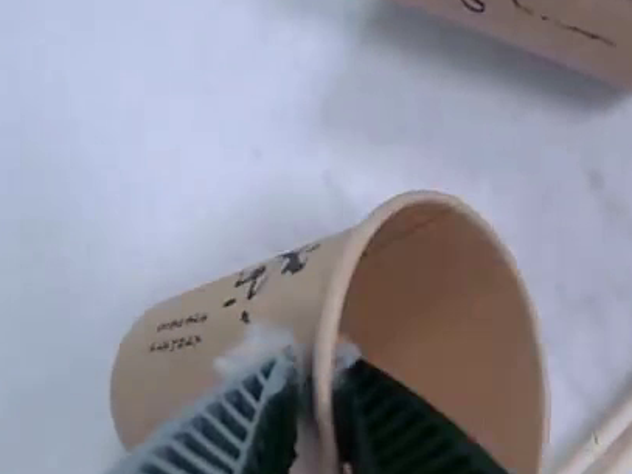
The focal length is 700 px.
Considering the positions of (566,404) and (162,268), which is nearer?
(566,404)

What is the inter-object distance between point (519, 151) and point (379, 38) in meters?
0.056

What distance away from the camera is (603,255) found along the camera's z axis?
0.189 meters

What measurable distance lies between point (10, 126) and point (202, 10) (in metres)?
0.079

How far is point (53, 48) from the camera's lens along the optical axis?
0.249 meters

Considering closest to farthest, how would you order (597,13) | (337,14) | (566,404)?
(597,13), (566,404), (337,14)

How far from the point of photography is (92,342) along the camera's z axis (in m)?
0.227

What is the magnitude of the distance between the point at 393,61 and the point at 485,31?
1.64 inches

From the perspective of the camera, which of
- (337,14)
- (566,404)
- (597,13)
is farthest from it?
(337,14)

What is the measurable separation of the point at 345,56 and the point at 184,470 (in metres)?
0.153

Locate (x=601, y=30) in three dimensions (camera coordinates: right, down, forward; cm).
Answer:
(6.4, -4.7, 15.7)

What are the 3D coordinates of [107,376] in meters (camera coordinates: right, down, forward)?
(-0.065, 0.044, 0.223)

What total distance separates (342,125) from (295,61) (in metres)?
0.027

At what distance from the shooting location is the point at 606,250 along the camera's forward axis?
189 millimetres

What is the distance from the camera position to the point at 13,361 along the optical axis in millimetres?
234

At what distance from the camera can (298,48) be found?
224 millimetres

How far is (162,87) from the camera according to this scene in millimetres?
235

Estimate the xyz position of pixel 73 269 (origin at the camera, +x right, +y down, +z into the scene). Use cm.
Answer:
(-7.9, 1.1, 23.3)

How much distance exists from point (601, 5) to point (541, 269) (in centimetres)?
7.2

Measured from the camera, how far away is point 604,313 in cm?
18.7

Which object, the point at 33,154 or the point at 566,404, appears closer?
the point at 566,404

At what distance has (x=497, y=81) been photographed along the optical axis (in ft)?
0.672
